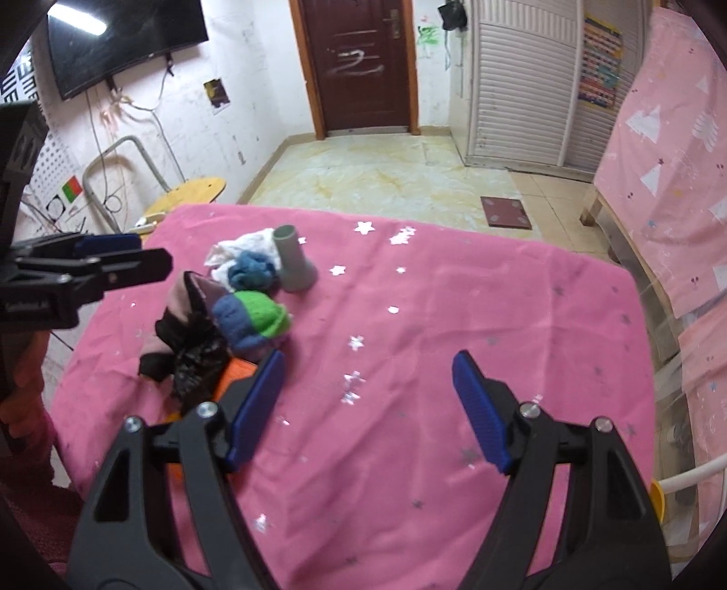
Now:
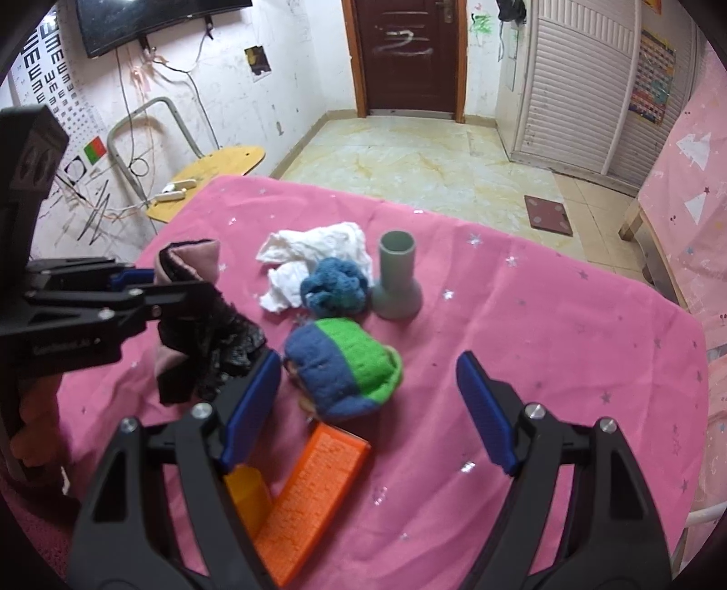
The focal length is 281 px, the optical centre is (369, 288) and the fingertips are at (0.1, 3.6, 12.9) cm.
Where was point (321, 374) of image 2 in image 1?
[231, 320]
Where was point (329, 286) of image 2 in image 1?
[244, 269]
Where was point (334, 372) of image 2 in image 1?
[239, 318]
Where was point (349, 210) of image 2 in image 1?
[270, 221]
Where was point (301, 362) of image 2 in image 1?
[220, 315]
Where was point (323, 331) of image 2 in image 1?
[235, 296]
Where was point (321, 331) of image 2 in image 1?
[235, 296]
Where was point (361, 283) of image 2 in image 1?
[268, 267]
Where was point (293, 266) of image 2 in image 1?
[228, 264]
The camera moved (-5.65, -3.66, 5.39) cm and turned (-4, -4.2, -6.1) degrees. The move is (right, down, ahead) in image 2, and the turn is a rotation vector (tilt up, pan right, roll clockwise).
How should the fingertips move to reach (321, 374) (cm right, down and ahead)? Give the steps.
Same point in image 1: (231, 320)
Lens distortion: small
Without the rotation = (231, 320) rotated by (4, 4.2, 6.1) degrees = (255, 286)
Parallax in y = 286 - 374 = -88 px
Pixels from centre = 286 - 288 = -2 px
Depth = (focal length × move down - pixels from centre × move ahead) / parallax = (281 × (-3.66) - (-2) × 5.39) / (-88) = (-1028.46 - (-10.78)) / (-88) = -1017.68 / (-88) = 11.6 cm
Right of the camera ≈ -2.1 cm
Down from the camera ≈ 3.7 cm
Offset = (right, down, depth) - fingertips = (-2.1, 3.7, 11.6) - (0.1, 3.6, 12.9) = (-2.2, 0.1, -1.3) cm
Between the fingers? maybe
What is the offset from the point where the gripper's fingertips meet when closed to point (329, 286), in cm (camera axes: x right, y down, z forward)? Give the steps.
Same point in image 1: (244, 269)
Lens distortion: too large to triangulate
Depth ≈ 15.0 cm
Right of the camera = (x - centre x) × depth / focal length = (329 - 369) × 15.0 / 281 = -2.1 cm
Down from the camera = (y - centre y) × depth / focal length = (286 - 288) × 15.0 / 281 = -0.1 cm
Offset = (right, down, depth) - fingertips = (-2.1, -0.1, 15.0) - (0.1, 3.6, 12.9) = (-2.2, -3.7, 2.1) cm
Between the fingers? no
